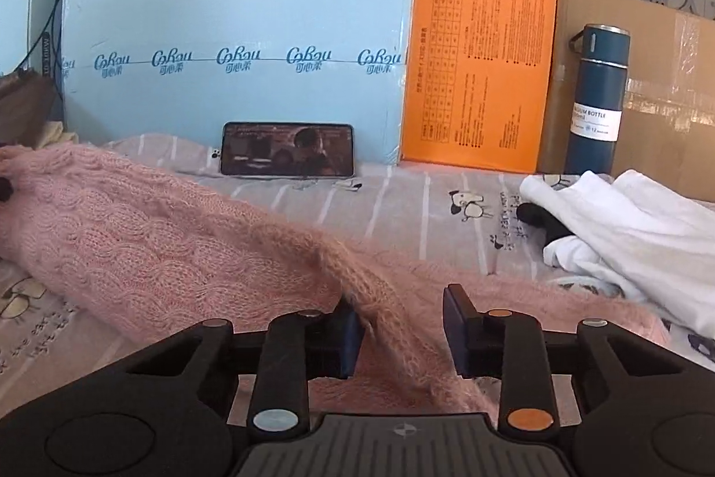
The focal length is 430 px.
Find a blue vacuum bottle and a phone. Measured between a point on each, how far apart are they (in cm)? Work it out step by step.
Blue vacuum bottle: at (594, 98), depth ≈ 48.5 cm
Phone: at (287, 148), depth ≈ 49.3 cm
Offset across the image ≈ 37.5 cm
Depth offset = 49.3 - 48.5 = 0.8 cm
Distance = √(offset across the image² + depth offset²) = √(37.5² + 0.8²) = 37.5 cm
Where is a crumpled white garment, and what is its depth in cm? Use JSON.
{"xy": [666, 246], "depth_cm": 31.2}
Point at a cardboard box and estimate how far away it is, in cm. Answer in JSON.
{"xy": [683, 107], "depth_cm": 52.3}
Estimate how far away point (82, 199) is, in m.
0.152
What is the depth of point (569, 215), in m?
0.326
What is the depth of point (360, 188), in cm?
44.7
